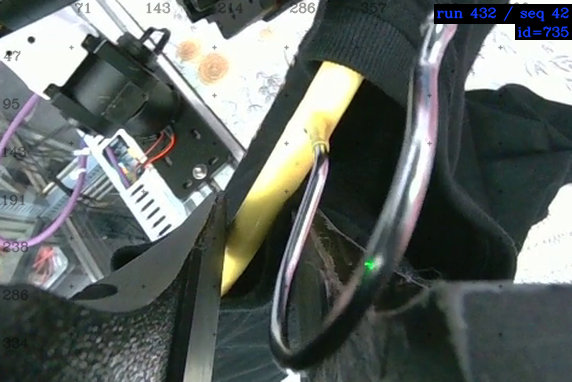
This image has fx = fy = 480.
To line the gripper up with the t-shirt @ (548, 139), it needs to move 220 mm to the right.
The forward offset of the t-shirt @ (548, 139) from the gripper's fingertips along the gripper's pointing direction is 154 mm.
